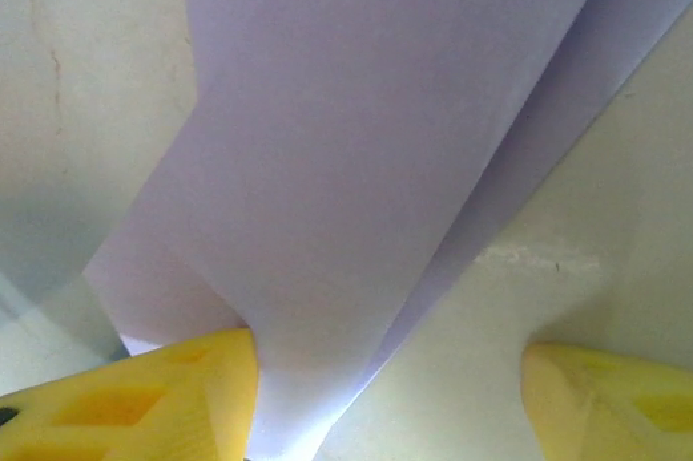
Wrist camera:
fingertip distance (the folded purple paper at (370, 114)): 4.5 cm
